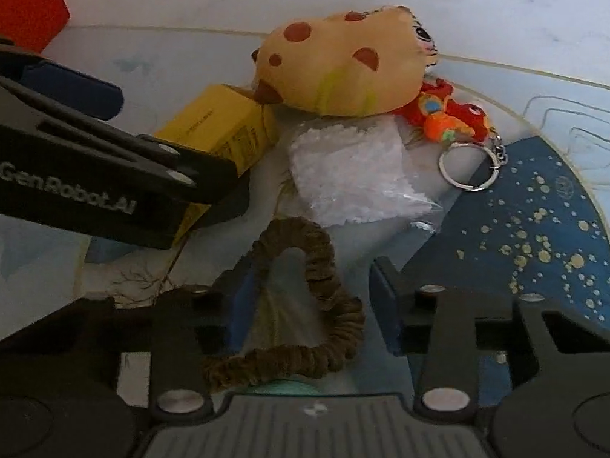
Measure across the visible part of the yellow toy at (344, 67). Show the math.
True span: about 4.6 cm
Edges: (337, 14), (351, 116)
Apparent span = sqrt((351 - 337)^2 + (116 - 14)^2) = 103 px
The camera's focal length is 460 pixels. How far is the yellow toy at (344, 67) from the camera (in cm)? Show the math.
Distance from the camera = focal length * true span / apparent span = 460 * 4.6 / 103 = 20.5 cm
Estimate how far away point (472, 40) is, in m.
0.277
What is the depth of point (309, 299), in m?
0.178
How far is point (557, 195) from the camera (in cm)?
19.8
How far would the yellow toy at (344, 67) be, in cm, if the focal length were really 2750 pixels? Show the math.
Distance from the camera = focal length * true span / apparent span = 2750 * 4.6 / 103 = 122.8 cm
